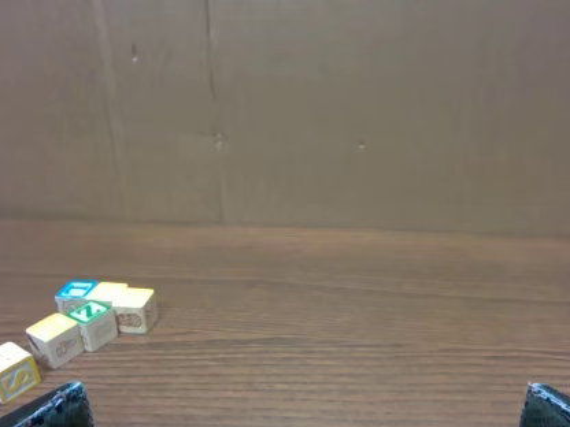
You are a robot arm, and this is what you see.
With the cream cube at 7,370 as the goal, is the required motion of the pale wooden block at 134,305 to the left or to the right in the image?
left
Which direction in the image, down or up, should the pale wooden block at 134,305 be moved toward the cream cube at 7,370?
down
The gripper's maximum opening is 0.63 inches. Is the pale wooden block at 134,305 narrow enough to go between the fingers? Write 1 for yes and 0 for no.
0
